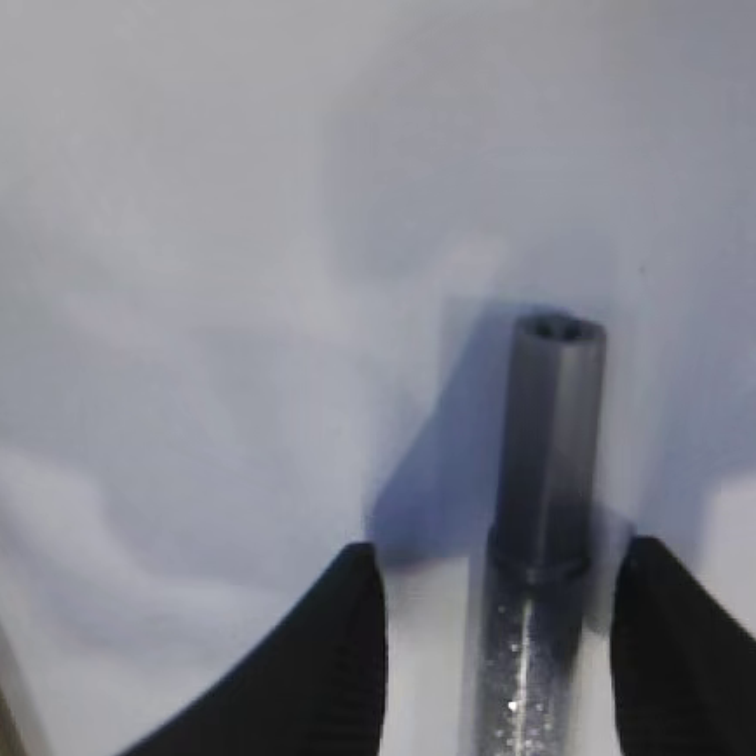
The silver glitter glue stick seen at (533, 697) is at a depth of 11.9 centimetres.
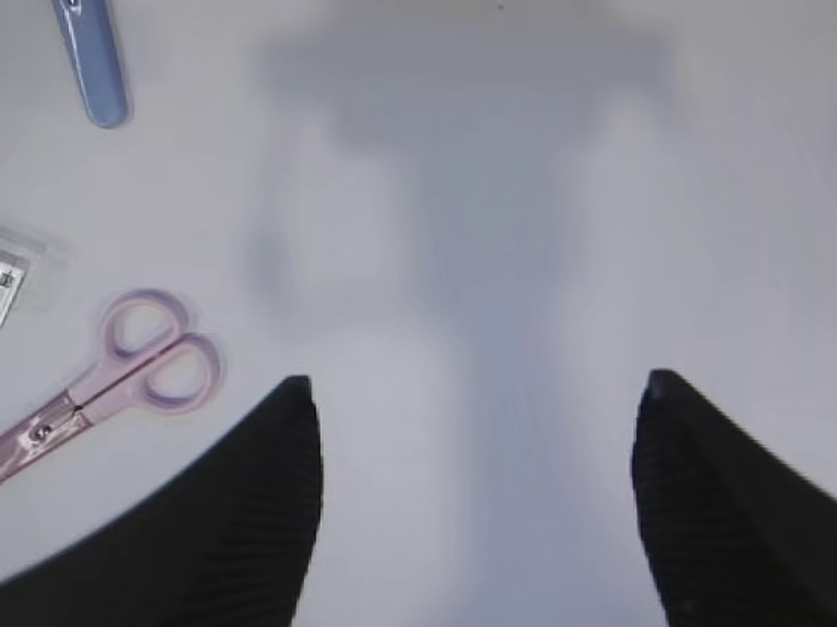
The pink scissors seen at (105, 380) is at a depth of 30.3 centimetres.
